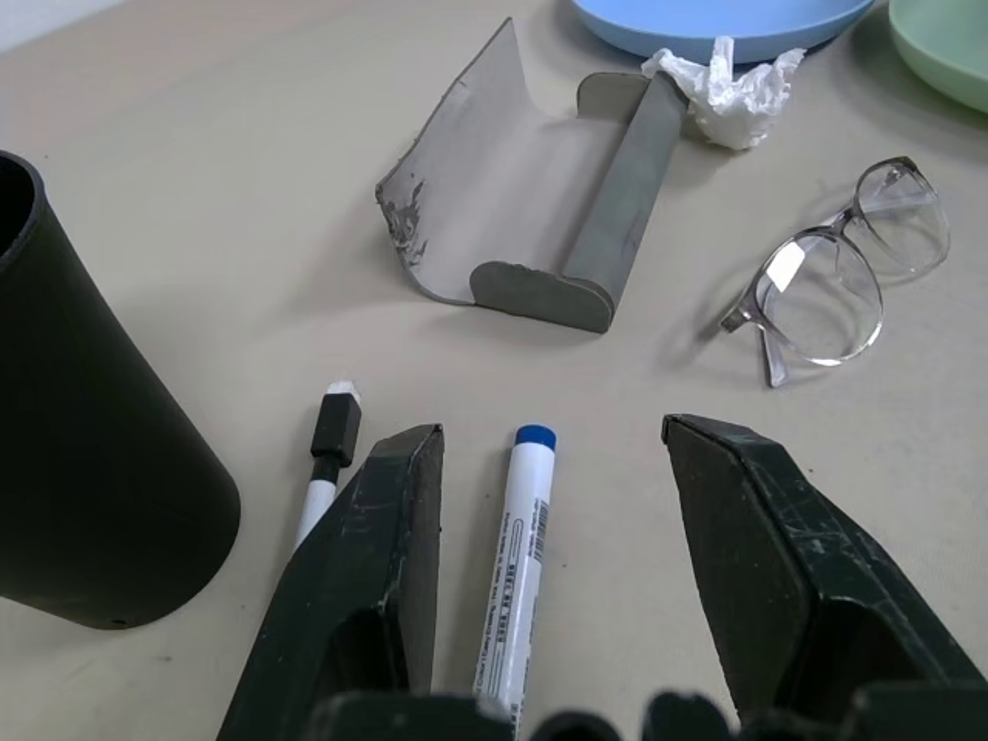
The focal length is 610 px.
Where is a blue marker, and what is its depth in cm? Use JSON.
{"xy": [505, 649], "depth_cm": 13.8}
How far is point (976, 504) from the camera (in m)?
0.16
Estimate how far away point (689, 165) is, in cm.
24.4
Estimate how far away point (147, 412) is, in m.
0.13
